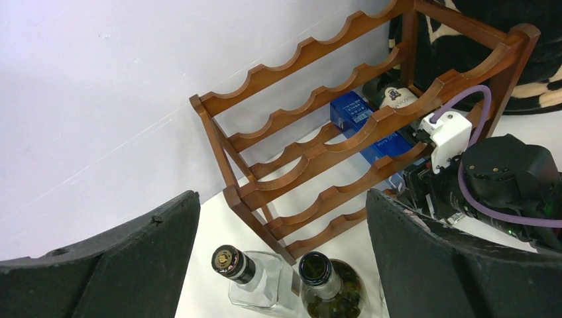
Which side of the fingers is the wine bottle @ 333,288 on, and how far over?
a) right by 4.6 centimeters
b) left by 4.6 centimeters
a) right by 4.6 centimeters
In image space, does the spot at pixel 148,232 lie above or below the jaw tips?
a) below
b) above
a) below
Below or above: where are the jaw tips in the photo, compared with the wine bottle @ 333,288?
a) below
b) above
b) above
